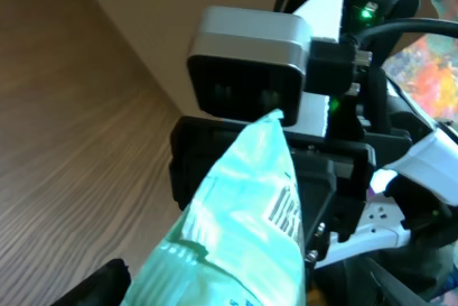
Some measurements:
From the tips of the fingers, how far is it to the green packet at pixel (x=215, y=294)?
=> It's 24 mm.
